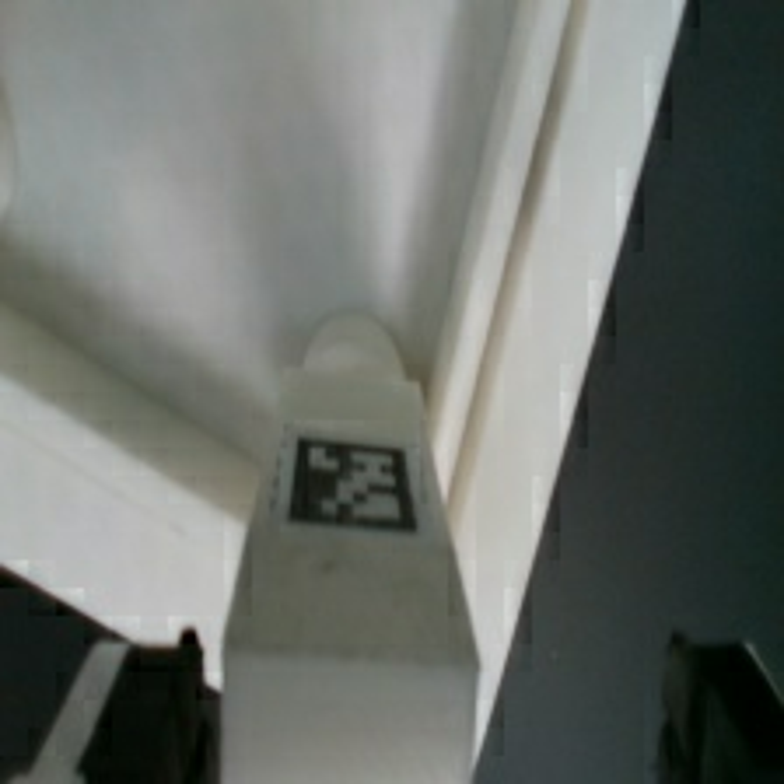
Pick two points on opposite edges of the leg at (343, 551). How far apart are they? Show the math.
Physical size ≈ 2.9 cm
Endpoints: (246, 551), (453, 551)
Size in pixels = 453 - 246 = 207 px
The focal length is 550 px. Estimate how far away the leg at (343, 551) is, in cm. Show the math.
Depth = focal length * physical size / size in pixels = 550 * 2.9 / 207 = 7.7 cm
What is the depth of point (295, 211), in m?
0.152
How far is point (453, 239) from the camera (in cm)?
15.5
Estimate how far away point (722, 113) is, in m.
0.157
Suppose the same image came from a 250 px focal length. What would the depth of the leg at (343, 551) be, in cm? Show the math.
Depth = focal length * physical size / size in pixels = 250 * 2.9 / 207 = 3.5 cm
